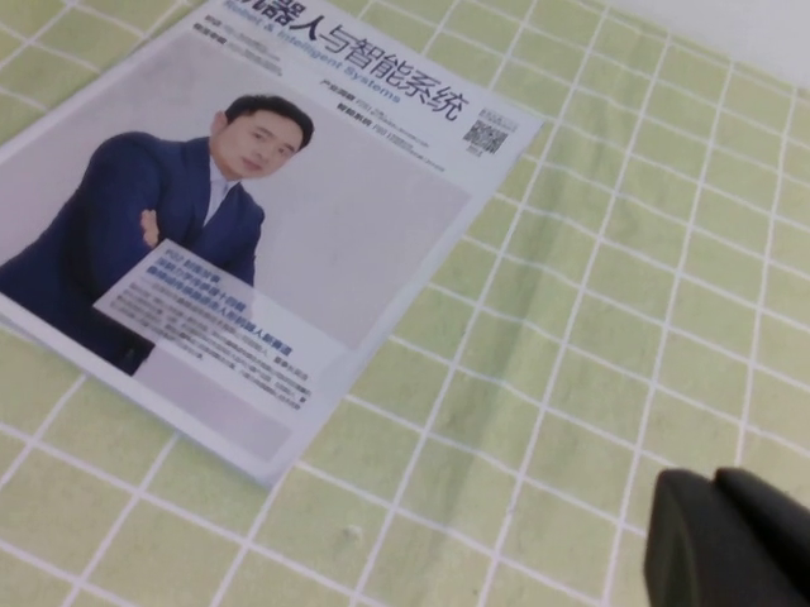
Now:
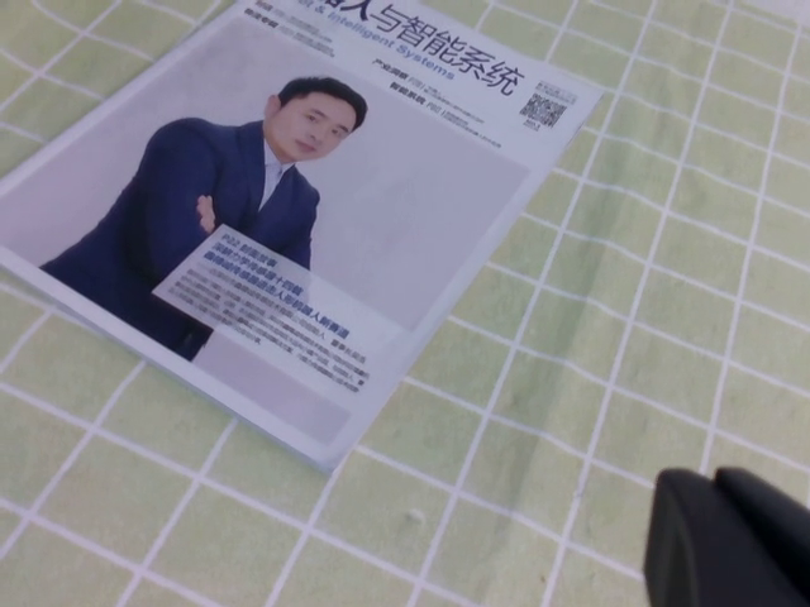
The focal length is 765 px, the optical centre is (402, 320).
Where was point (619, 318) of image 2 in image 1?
[554, 340]
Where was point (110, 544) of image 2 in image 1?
[45, 560]
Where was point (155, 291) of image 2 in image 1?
[95, 304]
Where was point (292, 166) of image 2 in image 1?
[238, 183]
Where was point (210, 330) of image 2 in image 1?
[152, 345]
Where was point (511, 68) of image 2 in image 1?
[456, 94]
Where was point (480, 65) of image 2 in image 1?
[426, 89]
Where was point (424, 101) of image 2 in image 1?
[370, 123]
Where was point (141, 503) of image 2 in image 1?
[77, 519]
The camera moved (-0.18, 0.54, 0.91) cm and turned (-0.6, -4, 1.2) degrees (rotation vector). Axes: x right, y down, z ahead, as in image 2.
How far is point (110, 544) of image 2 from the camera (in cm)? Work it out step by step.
Same point in image 1: (45, 560)
Lens distortion: small
With the camera's turn undone = (45, 560) rotated by (0.6, 4, -1.2) degrees = (114, 551)
Disparity in y = 551 − 544 = 7 px, too small to triangulate
Estimated depth ≈ 29.1 cm
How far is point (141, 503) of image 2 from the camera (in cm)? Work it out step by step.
Same point in image 1: (77, 519)
Lens distortion: small
With the camera's turn undone = (77, 519) rotated by (0.6, 4, -1.2) degrees = (143, 511)
Disparity in y = 511 − 503 = 8 px, too small to triangulate
Estimated depth ≈ 30.0 cm
